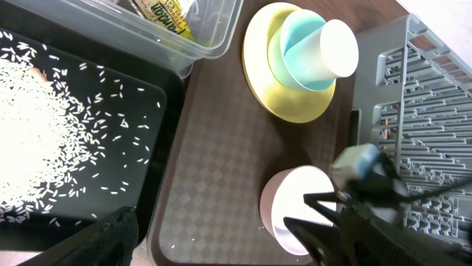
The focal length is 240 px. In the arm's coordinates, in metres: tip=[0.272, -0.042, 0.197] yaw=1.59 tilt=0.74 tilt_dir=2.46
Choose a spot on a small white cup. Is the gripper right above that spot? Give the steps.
Small white cup: pixel (321, 58)
Going straight down, the gripper lands at: (145, 176)
Error right in the picture ~ 0.188 m
Error up in the picture ~ 0.146 m
Picture right, in the arm's axes = (cos(yaw), sin(yaw)) = (cos(1.59), sin(1.59)) = (-0.019, 1.000)
Picture up, in the arm's axes = (-sin(yaw), cos(yaw)) = (-1.000, -0.019)
Move = error right * picture right + error up * picture up = 0.188 * (-0.019, 1.000) + 0.146 * (-1.000, -0.019) = (-0.150, 0.185) m
Target = tip + move = (0.272, -0.042) + (-0.150, 0.185) = (0.122, 0.143) m
Distance to move = sqrt((-0.150)**2 + 0.185**2) = 0.238 m
Lined up (within 0.02 m)? 0.238 >= 0.02, so no
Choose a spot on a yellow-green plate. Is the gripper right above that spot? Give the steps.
Yellow-green plate: pixel (297, 106)
Going straight down, the gripper lands at: (145, 176)
Error right in the picture ~ 0.226 m
Error up in the picture ~ 0.106 m
Picture right, in the arm's axes = (cos(yaw), sin(yaw)) = (cos(1.59), sin(1.59)) = (-0.019, 1.000)
Picture up, in the arm's axes = (-sin(yaw), cos(yaw)) = (-1.000, -0.019)
Move = error right * picture right + error up * picture up = 0.226 * (-0.019, 1.000) + 0.106 * (-1.000, -0.019) = (-0.110, 0.224) m
Target = tip + move = (0.272, -0.042) + (-0.110, 0.224) = (0.162, 0.182) m
Distance to move = sqrt((-0.110)**2 + 0.224**2) = 0.250 m
Lined up (within 0.02 m)? 0.250 >= 0.02, so no
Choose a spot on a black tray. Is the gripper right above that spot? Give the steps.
Black tray: pixel (32, 236)
Going straight down, the gripper lands at: (145, 176)
Error right in the picture ~ -0.096 m
Error up in the picture ~ -0.050 m
Picture right, in the arm's axes = (cos(yaw), sin(yaw)) = (cos(1.59), sin(1.59)) = (-0.019, 1.000)
Picture up, in the arm's axes = (-sin(yaw), cos(yaw)) = (-1.000, -0.019)
Move = error right * picture right + error up * picture up = -0.096 * (-0.019, 1.000) + (-0.050) * (-1.000, -0.019) = (0.052, -0.095) m
Target = tip + move = (0.272, -0.042) + (0.052, -0.095) = (0.324, -0.137) m
Distance to move = sqrt(0.052**2 + (-0.095)**2) = 0.108 m
Lined up (within 0.02 m)? 0.108 >= 0.02, so no
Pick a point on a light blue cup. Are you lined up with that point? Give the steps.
Light blue cup: pixel (304, 21)
Going straight down, the gripper lands at: (145, 176)
Error right in the picture ~ 0.206 m
Error up in the picture ~ 0.224 m
Picture right, in the arm's axes = (cos(yaw), sin(yaw)) = (cos(1.59), sin(1.59)) = (-0.019, 1.000)
Picture up, in the arm's axes = (-sin(yaw), cos(yaw)) = (-1.000, -0.019)
Move = error right * picture right + error up * picture up = 0.206 * (-0.019, 1.000) + 0.224 * (-1.000, -0.019) = (-0.228, 0.202) m
Target = tip + move = (0.272, -0.042) + (-0.228, 0.202) = (0.044, 0.160) m
Distance to move = sqrt((-0.228)**2 + 0.202**2) = 0.305 m
Lined up (within 0.02 m)? 0.305 >= 0.02, so no
